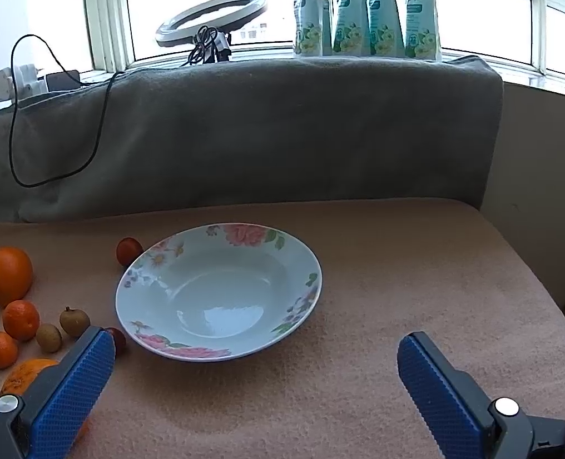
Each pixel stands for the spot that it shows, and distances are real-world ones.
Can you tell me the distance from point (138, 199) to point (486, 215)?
1.586 feet

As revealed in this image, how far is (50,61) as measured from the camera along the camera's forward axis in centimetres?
70.3

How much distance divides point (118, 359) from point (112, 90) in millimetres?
307

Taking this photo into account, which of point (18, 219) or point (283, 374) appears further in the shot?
point (18, 219)

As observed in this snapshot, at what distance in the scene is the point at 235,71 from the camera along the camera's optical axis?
13.60 inches

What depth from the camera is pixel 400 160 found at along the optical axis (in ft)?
1.31

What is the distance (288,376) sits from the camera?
9.08 inches

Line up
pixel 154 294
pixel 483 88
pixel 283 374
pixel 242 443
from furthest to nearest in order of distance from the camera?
pixel 483 88, pixel 154 294, pixel 283 374, pixel 242 443

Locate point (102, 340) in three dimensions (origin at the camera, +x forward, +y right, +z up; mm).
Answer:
(93, -56, -35)

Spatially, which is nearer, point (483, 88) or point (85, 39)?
point (483, 88)

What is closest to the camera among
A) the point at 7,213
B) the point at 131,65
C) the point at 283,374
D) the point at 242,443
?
the point at 242,443

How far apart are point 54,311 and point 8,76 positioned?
1.121 feet

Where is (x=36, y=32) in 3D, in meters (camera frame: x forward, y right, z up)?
(0.620, -0.638, 0.535)

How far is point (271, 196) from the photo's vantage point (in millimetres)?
424

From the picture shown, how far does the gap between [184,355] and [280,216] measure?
227 mm

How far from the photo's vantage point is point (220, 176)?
40.0cm

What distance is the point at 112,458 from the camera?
165 mm

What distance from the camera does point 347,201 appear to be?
42.8cm

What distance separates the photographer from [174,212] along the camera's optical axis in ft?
1.38

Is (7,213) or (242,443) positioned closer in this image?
(242,443)

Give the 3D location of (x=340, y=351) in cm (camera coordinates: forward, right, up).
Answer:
(24.8, 4.5, -9.3)

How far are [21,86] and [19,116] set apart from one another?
0.196ft

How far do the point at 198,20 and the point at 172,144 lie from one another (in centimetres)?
44.0
